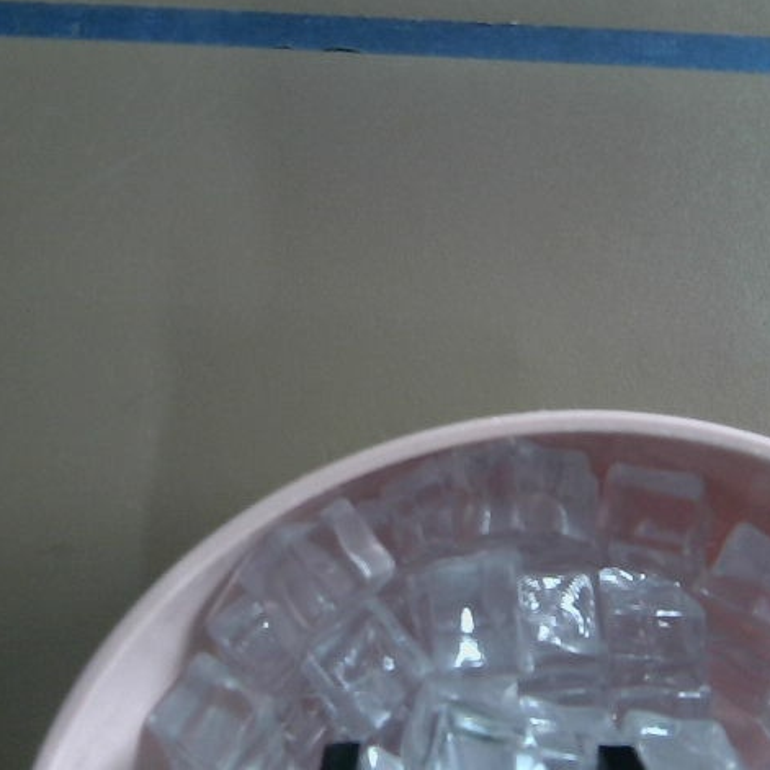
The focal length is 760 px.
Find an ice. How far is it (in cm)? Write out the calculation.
Position in the image: (658, 517)
Opposite edges: (602, 516), (707, 531)
Apparent size = sqrt((707 - 602)^2 + (531 - 516)^2) = 106 px
True size: about 2.5 cm
Distance from the camera = focal length * true size / apparent size = 760 * 2.5 / 106 = 17.9 cm
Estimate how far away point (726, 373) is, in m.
0.223
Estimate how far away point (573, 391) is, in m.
0.224
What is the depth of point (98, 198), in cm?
22.2
